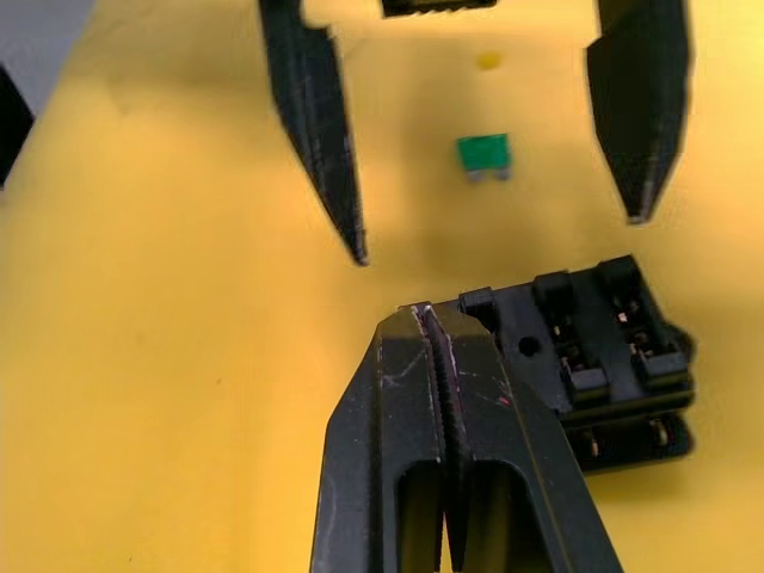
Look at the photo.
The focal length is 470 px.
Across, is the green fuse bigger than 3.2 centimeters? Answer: No.
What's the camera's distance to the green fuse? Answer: Approx. 16.2 centimeters.
